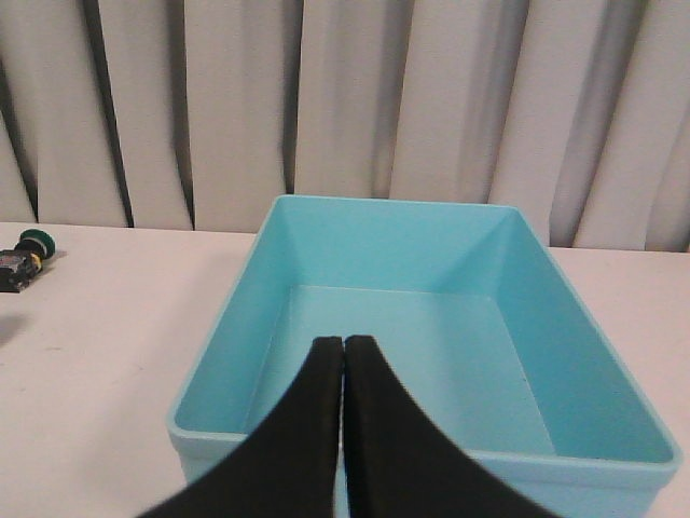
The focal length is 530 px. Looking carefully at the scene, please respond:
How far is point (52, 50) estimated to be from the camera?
1.882 ft

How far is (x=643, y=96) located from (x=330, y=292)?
1.284 ft

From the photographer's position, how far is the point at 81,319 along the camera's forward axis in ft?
1.655

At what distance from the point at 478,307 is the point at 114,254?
41.6 centimetres

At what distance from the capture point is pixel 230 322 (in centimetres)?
34.8

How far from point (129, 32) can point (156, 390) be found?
0.370 m

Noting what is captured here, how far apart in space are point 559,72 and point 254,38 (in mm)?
323

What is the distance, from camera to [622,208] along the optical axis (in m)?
0.645

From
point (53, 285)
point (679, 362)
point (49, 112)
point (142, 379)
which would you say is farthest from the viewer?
point (49, 112)

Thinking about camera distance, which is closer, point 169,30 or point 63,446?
point 63,446

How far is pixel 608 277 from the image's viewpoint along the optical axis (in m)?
0.617

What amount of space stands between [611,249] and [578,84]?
22.7 centimetres

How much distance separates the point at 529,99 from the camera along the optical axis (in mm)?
583

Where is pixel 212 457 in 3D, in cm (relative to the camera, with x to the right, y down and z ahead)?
(-6.1, 9.9, 25.2)

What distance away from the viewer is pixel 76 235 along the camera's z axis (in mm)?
661

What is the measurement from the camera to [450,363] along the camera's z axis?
0.461 m

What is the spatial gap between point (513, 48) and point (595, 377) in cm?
39.4

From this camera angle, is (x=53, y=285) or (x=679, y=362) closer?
(x=679, y=362)

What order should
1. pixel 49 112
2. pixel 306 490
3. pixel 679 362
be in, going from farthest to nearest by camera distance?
pixel 49 112 → pixel 679 362 → pixel 306 490

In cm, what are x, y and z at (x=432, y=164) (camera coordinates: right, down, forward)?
(10.7, -9.6, 62.2)

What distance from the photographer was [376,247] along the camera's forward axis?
1.771 ft

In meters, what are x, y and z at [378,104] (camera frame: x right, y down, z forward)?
(0.043, -0.165, 0.617)

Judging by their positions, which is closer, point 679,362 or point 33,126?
point 679,362
